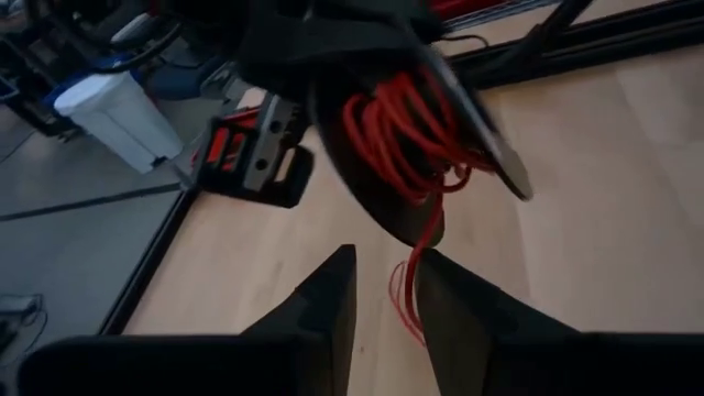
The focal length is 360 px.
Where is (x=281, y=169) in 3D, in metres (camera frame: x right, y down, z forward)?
(-0.036, -0.015, 0.174)

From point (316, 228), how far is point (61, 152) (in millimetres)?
4364

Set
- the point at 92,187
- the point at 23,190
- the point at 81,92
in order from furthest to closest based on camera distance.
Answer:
the point at 23,190
the point at 92,187
the point at 81,92

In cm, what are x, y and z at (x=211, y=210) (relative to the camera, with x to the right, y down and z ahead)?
(-22.7, 1.5, 56.5)

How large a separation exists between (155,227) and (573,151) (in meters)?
2.21

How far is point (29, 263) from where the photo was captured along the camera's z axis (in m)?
2.36

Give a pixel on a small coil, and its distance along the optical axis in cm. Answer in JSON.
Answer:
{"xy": [402, 132], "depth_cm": 12.2}

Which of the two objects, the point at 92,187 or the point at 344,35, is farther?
the point at 92,187

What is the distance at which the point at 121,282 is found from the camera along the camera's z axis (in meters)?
1.86

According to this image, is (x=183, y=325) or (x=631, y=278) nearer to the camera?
(x=631, y=278)

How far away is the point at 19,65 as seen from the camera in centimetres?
293.8

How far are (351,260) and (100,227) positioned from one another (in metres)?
2.80

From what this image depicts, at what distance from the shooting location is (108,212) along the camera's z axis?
2414mm

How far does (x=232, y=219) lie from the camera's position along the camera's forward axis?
530 millimetres

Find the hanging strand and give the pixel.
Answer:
[409, 286]

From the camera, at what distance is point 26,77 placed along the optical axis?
301.1 centimetres

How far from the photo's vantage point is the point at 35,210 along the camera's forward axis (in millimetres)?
2911

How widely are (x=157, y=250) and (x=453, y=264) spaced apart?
544 millimetres

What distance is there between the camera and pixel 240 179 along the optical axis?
0.17 m
